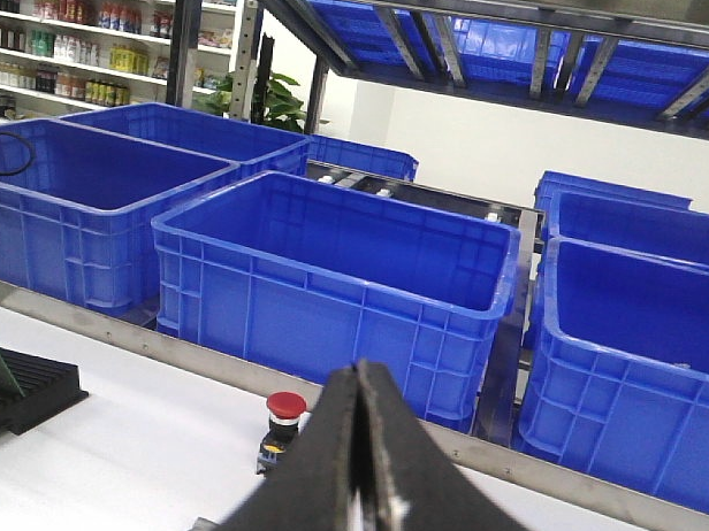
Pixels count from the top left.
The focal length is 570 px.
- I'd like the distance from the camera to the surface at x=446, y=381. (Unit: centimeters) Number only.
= 62.7
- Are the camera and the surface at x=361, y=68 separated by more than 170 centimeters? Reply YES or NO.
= YES
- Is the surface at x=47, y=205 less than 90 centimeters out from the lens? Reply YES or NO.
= YES
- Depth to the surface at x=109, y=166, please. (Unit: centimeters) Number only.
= 102.6
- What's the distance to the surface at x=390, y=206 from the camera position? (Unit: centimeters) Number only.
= 90.3
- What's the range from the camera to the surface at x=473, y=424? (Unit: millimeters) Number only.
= 653
